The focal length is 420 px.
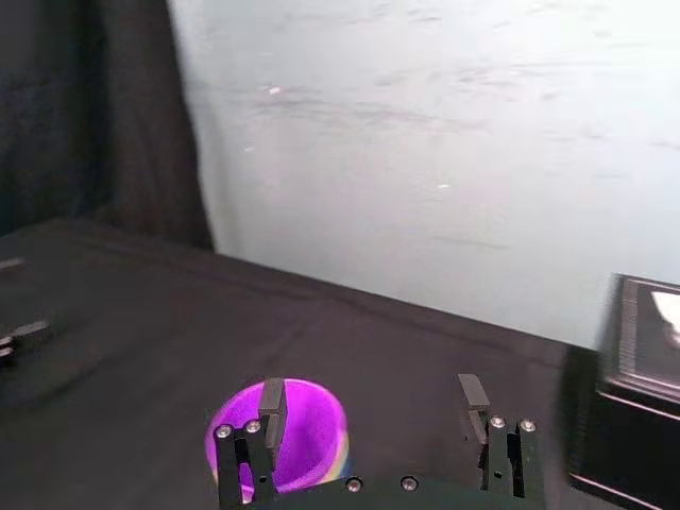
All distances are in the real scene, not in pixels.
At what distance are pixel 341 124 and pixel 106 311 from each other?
1.493ft

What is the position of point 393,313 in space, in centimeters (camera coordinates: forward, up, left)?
(44.6, -5.6, -5.3)

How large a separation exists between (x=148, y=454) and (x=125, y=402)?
0.066 metres

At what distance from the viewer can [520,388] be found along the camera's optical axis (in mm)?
348

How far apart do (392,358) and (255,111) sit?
586mm

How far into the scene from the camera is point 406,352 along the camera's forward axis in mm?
393

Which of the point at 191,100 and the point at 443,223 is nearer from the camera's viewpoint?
the point at 443,223

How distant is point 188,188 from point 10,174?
10.85 inches

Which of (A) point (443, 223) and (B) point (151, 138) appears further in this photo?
(B) point (151, 138)

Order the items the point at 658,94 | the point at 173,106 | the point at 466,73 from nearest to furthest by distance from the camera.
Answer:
the point at 658,94 < the point at 466,73 < the point at 173,106

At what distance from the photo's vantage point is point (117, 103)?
75.4cm

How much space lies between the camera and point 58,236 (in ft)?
2.239

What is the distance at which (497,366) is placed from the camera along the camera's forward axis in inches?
14.62

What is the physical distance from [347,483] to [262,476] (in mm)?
34

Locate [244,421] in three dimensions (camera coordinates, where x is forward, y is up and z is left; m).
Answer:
(0.216, -0.083, 0.051)

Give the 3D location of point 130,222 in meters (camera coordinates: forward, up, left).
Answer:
(0.845, 0.080, 0.434)

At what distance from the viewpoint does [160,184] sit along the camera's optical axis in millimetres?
826

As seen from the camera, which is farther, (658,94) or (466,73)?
(466,73)

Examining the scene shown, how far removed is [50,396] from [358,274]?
55.9 cm

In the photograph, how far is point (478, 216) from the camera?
0.651 metres

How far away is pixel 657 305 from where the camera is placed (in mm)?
281

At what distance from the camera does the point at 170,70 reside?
2.392 feet

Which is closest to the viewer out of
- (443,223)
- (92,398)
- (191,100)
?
(92,398)
